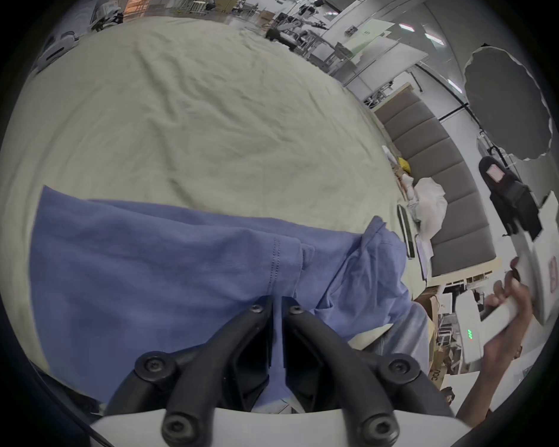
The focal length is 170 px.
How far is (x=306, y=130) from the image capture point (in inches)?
9.70

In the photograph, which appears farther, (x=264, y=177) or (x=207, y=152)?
(x=264, y=177)

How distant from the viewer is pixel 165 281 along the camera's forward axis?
0.088m

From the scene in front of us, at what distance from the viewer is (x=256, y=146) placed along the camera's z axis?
174mm

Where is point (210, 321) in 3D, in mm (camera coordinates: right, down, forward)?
(-47, 67, 96)

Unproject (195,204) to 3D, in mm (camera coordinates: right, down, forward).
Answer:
(-66, -15, 121)

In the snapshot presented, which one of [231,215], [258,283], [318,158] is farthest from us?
[318,158]

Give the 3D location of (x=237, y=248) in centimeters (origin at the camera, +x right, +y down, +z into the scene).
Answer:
(-2.8, 1.7, 10.8)

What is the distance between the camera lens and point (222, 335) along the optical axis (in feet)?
0.203

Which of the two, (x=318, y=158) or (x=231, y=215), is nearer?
(x=231, y=215)

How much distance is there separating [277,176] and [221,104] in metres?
0.118

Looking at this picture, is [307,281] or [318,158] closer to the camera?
[307,281]

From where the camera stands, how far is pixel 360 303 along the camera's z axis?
147 millimetres

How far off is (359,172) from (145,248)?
0.354 meters

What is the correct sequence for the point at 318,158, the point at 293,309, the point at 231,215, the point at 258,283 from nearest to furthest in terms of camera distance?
the point at 293,309
the point at 258,283
the point at 231,215
the point at 318,158

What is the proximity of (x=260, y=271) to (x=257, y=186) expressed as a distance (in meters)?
0.085

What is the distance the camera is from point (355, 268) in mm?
158

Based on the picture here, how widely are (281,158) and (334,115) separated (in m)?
0.300

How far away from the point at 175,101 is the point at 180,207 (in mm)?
132

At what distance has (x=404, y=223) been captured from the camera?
15.72 inches

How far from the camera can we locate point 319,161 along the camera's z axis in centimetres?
23.3

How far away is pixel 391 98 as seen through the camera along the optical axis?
758 mm

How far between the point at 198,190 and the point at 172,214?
32 millimetres
